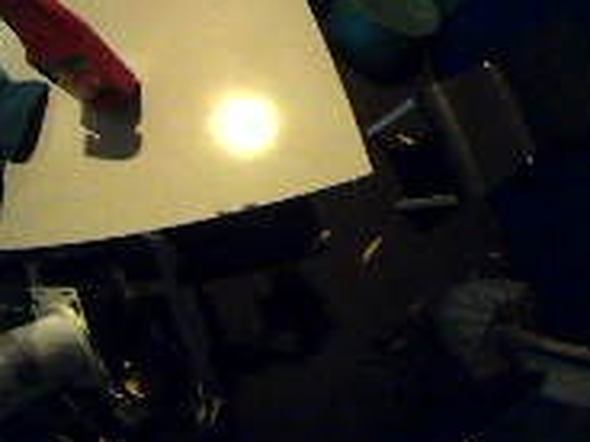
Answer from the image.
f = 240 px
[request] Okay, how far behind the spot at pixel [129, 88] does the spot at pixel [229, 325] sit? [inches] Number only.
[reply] 36.7
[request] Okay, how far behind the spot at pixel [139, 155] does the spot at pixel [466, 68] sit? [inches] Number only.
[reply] 27.8
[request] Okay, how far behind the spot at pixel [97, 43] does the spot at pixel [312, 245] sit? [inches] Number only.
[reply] 41.2
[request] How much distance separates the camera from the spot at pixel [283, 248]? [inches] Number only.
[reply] 46.5
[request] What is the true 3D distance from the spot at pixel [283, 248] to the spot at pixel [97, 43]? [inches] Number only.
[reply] 42.6
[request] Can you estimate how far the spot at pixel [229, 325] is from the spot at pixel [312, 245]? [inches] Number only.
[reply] 22.3
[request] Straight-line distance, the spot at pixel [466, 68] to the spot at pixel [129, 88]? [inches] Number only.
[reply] 60.5
